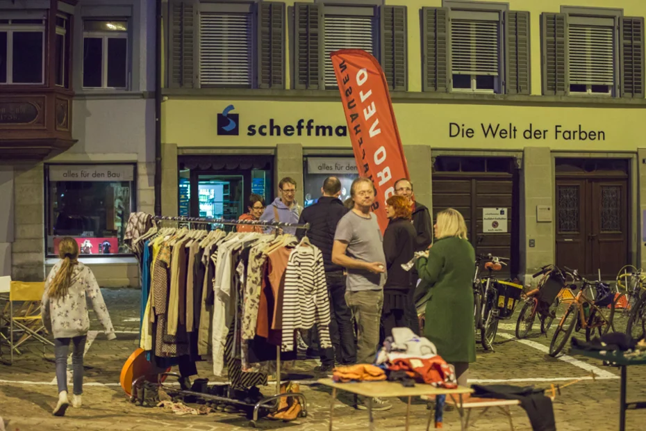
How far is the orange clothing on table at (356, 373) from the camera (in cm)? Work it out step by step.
Opposite edges: (332, 374), (385, 372)
Real span ≈ 31.5 cm
Span in the image = √((385 - 332)² + (374 - 372)²) = 53 px
Focal length ≈ 1000 px
Distance from the camera = focal length · real span / span in the image = 1000 · 31.5 / 53 = 594.3 cm
